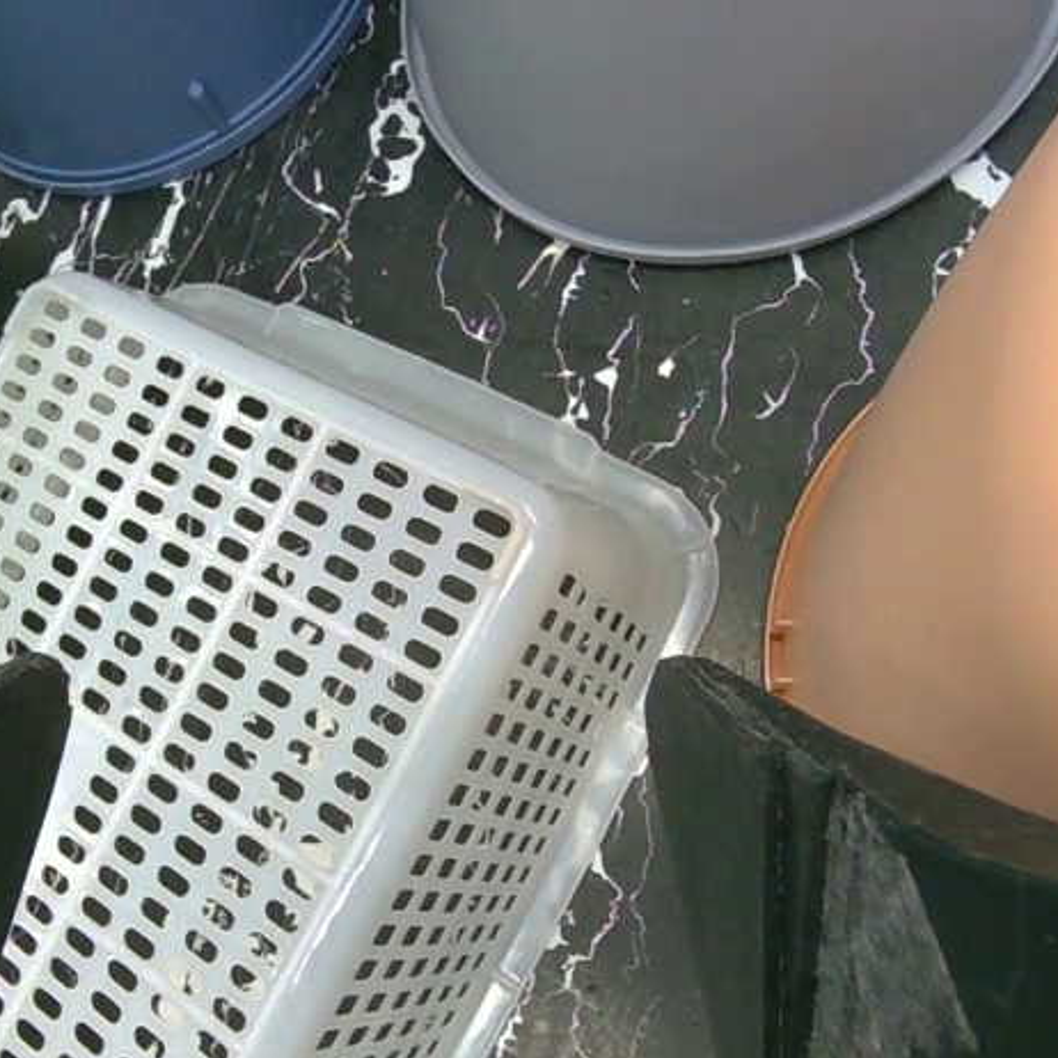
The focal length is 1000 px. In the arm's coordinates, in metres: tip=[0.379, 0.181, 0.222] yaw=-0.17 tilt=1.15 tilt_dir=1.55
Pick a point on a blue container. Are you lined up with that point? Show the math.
Blue container: pixel (101, 92)
Going straight down, the gripper lands at: (522, 734)
Gap right in the image ≈ -0.163 m
Gap up in the image ≈ 0.259 m
Image right, in the arm's axes = (cos(yaw), sin(yaw)) = (cos(-0.17), sin(-0.17)) = (0.986, -0.169)
Image up, in the arm's axes = (-sin(yaw), cos(yaw)) = (0.169, 0.986)
Move = gap right * image right + gap up * image up = -0.163 * (0.986, -0.169) + 0.259 * (0.169, 0.986) = (-0.117, 0.283) m
Goal = tip + move = (0.379, 0.181) + (-0.117, 0.283) = (0.262, 0.464) m
Distance to move = sqrt((-0.117)^2 + 0.283^2) = 0.306 m
Lined up (within 0.02 m)? 0.306 >= 0.02, so no
